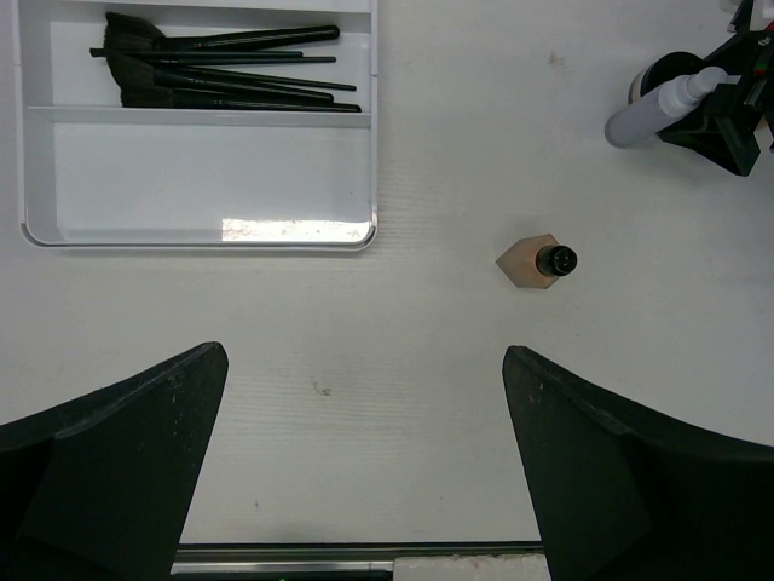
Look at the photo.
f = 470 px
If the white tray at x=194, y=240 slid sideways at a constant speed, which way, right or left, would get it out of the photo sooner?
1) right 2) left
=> 2
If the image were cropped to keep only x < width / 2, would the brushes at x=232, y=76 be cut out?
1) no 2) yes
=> 1
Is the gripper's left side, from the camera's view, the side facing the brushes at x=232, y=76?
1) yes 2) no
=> 1
